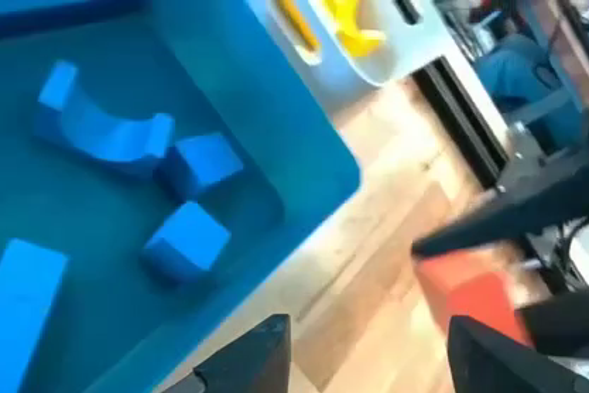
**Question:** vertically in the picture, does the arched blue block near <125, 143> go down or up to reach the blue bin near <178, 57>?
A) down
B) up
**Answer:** B

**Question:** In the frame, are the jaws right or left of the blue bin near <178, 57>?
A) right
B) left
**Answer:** A

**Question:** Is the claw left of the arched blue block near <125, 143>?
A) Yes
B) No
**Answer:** B

